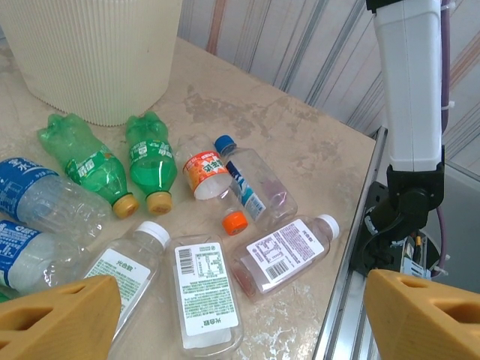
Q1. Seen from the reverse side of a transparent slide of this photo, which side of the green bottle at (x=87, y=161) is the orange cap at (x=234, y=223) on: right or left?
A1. Left

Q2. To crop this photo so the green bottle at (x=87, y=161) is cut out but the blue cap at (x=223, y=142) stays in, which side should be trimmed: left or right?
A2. Left

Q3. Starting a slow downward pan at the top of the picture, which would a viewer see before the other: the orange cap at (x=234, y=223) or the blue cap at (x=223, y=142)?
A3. The blue cap

